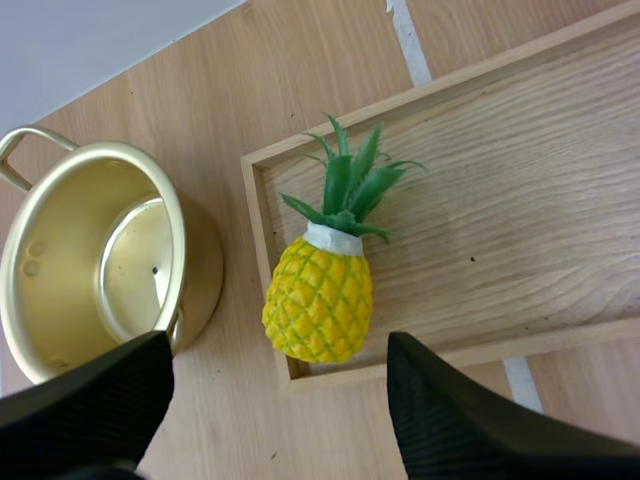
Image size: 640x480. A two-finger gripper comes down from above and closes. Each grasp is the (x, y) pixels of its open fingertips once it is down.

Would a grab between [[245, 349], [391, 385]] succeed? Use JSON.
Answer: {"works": false, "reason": "slips"}

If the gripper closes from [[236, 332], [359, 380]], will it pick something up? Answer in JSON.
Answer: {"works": false, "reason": "slips"}

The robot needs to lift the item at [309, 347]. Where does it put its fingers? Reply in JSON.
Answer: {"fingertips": [[259, 283], [403, 230]]}

